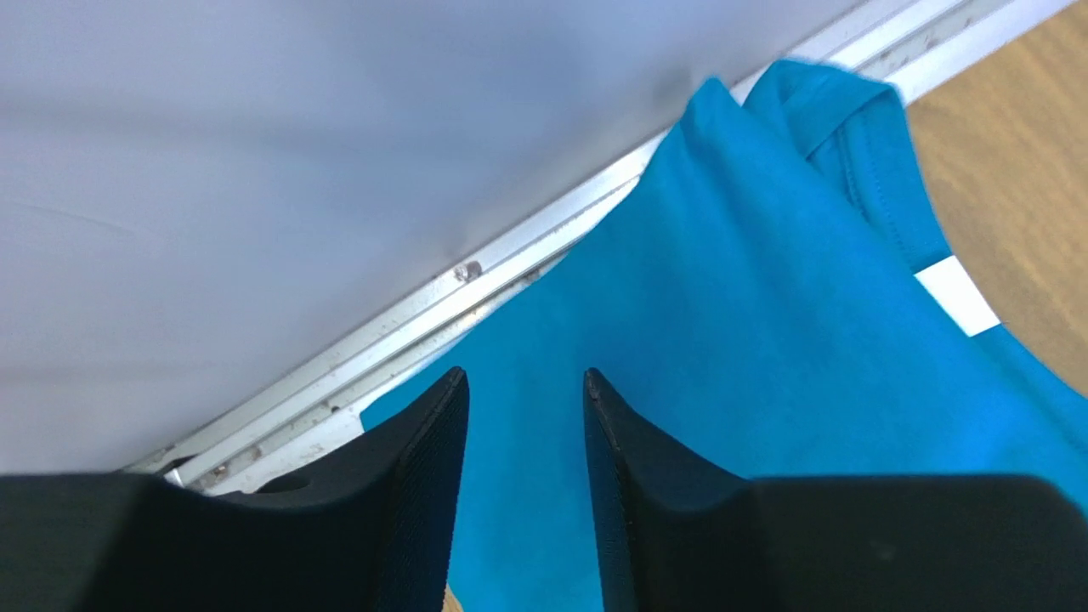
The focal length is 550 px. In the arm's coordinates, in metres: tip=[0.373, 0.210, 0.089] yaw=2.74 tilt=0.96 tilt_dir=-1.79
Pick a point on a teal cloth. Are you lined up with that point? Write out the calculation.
Teal cloth: at (738, 298)
Spot straight below the gripper: (579, 373)
Error right in the image ~ 0.060 m
Error up in the image ~ 0.028 m
Image right, in the arm's axes = (cos(yaw), sin(yaw)) = (cos(2.74), sin(2.74)) = (-0.920, 0.391)
Image up, in the arm's axes = (-sin(yaw), cos(yaw)) = (-0.391, -0.920)
Move = error right * image right + error up * image up = 0.060 * (-0.920, 0.391) + 0.028 * (-0.391, -0.920) = (-0.066, -0.002) m
Goal = tip + move = (0.373, 0.210) + (-0.066, -0.002) = (0.307, 0.208) m
Distance to move = sqrt((-0.066)**2 + (-0.002)**2) = 0.066 m
Lined up (within 0.02 m)? 0.066 >= 0.02, so no
